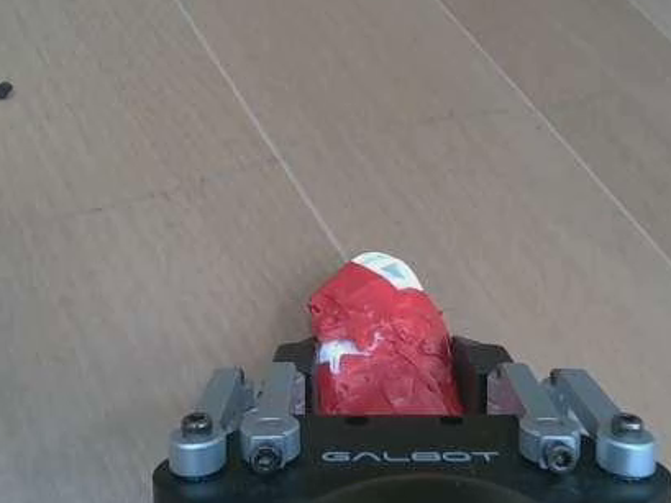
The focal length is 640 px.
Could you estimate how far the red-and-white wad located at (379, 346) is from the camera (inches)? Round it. 8
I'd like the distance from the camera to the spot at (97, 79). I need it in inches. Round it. 11
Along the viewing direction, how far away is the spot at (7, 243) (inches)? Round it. 9
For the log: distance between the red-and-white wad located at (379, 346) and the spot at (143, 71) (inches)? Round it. 6
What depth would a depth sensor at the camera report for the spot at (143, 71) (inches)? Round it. 11
